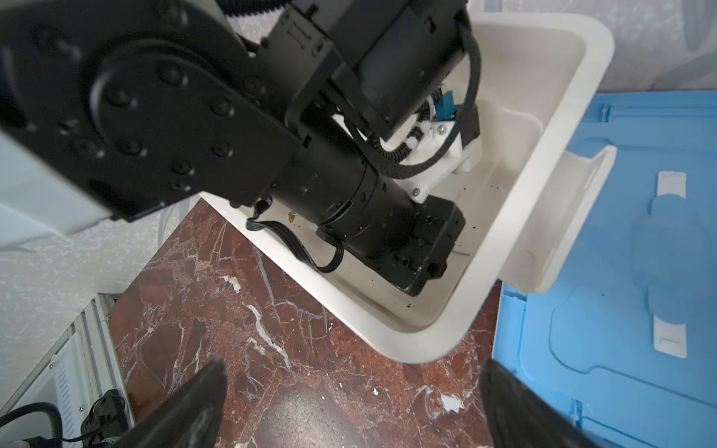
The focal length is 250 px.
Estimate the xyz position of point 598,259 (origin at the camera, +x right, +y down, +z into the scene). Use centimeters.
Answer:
(24.4, 3.1, 24.6)

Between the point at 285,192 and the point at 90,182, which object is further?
the point at 285,192

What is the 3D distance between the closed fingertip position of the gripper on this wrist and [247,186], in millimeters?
76

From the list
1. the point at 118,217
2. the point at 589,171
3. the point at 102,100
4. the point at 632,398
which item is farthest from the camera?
the point at 632,398

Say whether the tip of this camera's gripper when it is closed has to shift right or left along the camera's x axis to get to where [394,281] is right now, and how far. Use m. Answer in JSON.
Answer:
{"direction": "right", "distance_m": 0.032}

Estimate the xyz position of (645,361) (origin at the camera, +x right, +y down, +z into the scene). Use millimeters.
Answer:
(249, 106, 211)

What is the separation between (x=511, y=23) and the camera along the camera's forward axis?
0.18 meters

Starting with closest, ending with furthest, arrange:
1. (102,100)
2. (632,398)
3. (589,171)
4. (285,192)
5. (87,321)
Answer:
(102,100), (285,192), (589,171), (632,398), (87,321)

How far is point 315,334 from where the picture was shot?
331 mm

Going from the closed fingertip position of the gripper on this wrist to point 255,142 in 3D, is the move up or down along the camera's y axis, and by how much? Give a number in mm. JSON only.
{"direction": "up", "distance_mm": 78}

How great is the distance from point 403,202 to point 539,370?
0.672ft

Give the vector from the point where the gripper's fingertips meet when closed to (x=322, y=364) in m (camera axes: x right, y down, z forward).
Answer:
(-0.032, 0.111, 0.219)

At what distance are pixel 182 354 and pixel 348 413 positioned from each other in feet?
0.94

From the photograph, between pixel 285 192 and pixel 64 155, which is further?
pixel 285 192

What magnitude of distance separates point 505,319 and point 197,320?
43.8cm

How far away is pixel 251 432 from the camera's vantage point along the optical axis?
31.4cm

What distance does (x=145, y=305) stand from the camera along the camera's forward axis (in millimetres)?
471

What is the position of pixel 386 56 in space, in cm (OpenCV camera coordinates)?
(1.6, -6.9, 11.0)

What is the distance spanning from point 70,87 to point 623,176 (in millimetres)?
410

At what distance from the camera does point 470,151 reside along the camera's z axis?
0.21m

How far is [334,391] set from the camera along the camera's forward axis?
0.972ft

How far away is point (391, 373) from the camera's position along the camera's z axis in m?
0.28

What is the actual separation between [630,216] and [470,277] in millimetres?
249

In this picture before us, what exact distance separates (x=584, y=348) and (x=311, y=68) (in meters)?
0.31

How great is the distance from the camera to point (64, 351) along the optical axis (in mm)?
501

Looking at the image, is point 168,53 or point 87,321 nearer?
point 168,53

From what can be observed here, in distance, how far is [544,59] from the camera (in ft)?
0.61
